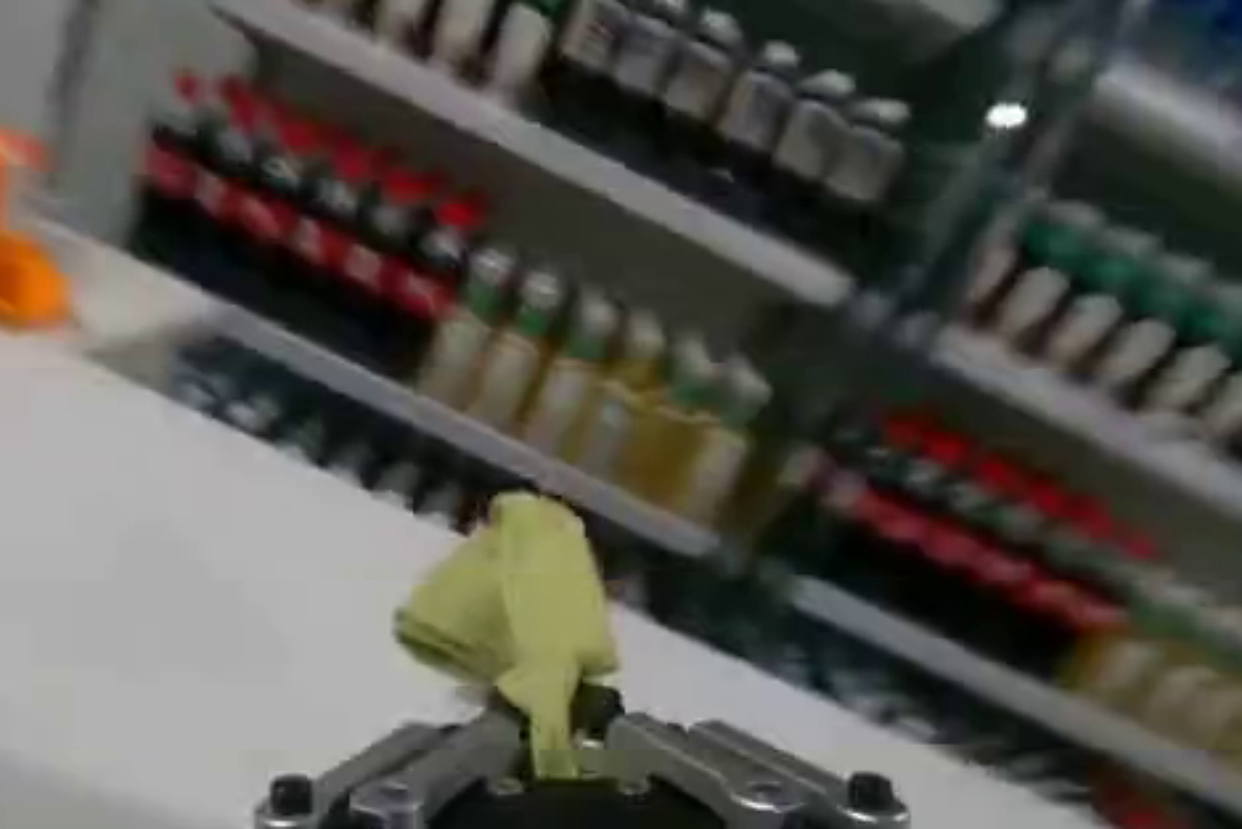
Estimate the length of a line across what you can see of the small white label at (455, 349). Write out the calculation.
True size ~ 11.2 cm
Edge pixels: (438, 397), (469, 315)
Size in the image = sqrt((469 - 438)**2 + (397 - 315)**2) = 88 px
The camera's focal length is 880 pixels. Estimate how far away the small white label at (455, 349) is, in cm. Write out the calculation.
Depth = focal length * true size / size in the image = 880 * 11.2 / 88 = 112.0 cm
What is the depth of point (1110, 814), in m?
1.25
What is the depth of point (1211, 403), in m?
1.10
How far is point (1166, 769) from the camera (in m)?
1.18
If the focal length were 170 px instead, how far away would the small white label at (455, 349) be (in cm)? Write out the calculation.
Depth = focal length * true size / size in the image = 170 * 11.2 / 88 = 21.6 cm
